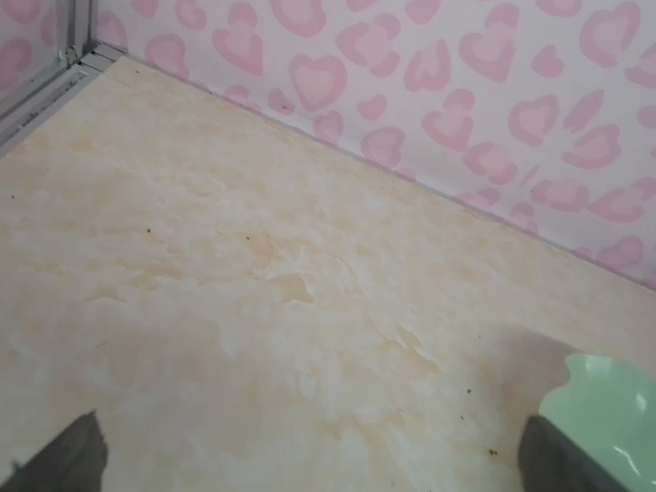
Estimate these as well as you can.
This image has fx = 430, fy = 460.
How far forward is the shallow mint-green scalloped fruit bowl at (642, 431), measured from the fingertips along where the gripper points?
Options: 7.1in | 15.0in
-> 7.1in
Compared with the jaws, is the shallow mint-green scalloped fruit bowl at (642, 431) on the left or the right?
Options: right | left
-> right
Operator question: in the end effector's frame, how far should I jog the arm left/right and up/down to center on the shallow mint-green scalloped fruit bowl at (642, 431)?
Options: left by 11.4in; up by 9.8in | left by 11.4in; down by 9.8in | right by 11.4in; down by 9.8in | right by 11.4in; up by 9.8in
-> right by 11.4in; down by 9.8in
